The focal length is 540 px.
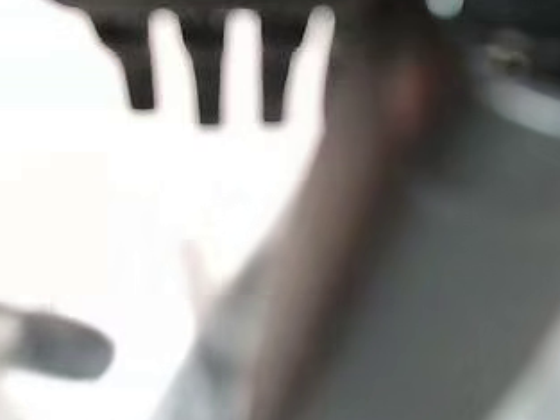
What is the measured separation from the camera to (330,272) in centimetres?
6.8

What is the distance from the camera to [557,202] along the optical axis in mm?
50

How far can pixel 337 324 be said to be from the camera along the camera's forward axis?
7.0cm

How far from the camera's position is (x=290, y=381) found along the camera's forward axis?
84 mm

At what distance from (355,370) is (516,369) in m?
0.019

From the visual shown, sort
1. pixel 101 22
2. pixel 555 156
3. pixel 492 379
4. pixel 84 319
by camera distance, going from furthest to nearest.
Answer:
pixel 84 319 → pixel 101 22 → pixel 492 379 → pixel 555 156

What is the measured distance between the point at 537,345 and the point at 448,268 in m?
0.017

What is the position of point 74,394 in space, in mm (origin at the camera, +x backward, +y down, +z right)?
(-525, 176, -199)

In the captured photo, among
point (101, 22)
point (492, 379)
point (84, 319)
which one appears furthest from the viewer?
point (84, 319)

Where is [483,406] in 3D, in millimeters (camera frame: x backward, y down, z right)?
(-74, 25, 26)

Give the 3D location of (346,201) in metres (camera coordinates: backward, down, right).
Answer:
(-0.064, -0.001, 0.008)

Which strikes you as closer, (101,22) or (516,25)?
(516,25)

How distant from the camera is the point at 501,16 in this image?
1.99 inches

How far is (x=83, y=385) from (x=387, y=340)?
527 mm

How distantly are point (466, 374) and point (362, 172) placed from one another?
0.097ft

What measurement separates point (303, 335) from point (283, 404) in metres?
0.016

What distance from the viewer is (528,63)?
0.050 m

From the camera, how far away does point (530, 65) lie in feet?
0.165

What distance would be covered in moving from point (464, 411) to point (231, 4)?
61mm

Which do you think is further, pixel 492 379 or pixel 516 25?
pixel 492 379

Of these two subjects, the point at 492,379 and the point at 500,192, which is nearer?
the point at 500,192

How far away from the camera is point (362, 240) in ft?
0.202

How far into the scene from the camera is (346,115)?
2.56 inches
